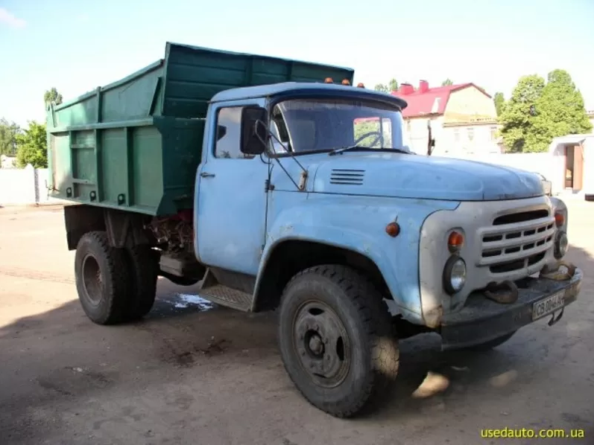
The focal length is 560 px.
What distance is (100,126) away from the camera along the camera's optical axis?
18.4ft

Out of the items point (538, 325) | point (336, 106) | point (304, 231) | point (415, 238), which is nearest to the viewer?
point (415, 238)

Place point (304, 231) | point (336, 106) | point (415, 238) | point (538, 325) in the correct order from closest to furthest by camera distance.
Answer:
point (415, 238)
point (304, 231)
point (336, 106)
point (538, 325)

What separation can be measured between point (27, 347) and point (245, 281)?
230 centimetres

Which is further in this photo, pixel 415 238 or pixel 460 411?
pixel 460 411

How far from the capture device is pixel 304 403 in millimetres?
3912

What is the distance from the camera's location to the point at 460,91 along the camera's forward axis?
4693 centimetres

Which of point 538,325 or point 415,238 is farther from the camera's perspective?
point 538,325

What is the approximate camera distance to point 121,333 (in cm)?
573

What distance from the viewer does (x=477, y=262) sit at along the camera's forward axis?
3277mm

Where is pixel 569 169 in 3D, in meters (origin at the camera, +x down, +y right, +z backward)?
(-2.41, 12.34, -25.15)

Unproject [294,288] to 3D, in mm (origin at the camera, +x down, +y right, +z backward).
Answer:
(453, -20, -3822)

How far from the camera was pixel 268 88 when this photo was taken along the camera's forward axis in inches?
170

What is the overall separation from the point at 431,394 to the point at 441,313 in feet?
3.91

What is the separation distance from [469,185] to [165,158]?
2.62 m

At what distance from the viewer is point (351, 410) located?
139 inches

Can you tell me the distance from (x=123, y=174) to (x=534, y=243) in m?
3.70

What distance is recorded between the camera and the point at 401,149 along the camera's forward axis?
189 inches

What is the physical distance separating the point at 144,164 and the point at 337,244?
2.40 metres

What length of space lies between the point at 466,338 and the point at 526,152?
108ft

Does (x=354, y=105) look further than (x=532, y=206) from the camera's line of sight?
Yes

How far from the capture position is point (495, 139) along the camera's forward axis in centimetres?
3899

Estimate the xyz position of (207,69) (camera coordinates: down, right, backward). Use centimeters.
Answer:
(-139, -81, -506)
